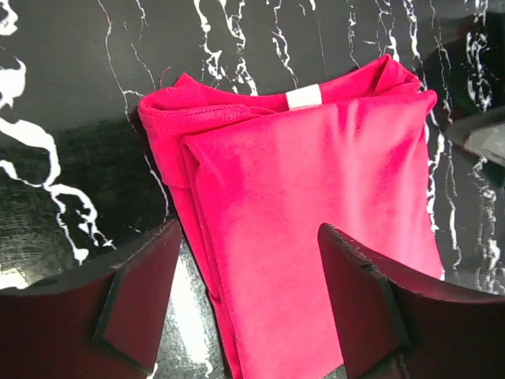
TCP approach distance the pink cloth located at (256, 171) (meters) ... 0.053
